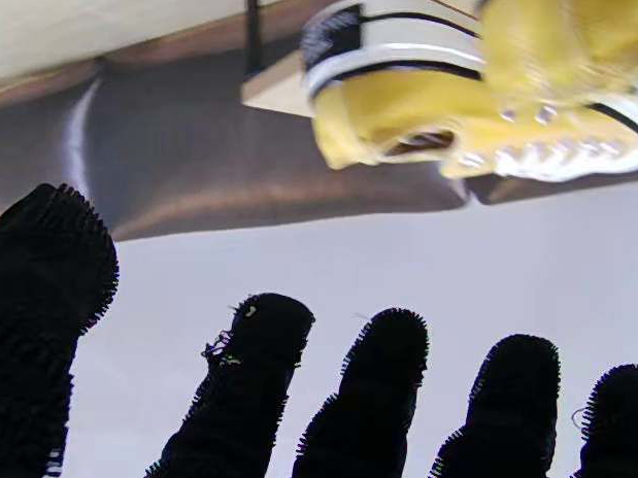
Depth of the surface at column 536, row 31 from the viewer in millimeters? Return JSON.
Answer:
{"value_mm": 159}
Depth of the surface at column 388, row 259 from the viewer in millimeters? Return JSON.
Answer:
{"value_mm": 484}
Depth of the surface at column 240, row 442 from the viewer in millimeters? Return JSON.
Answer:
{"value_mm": 107}
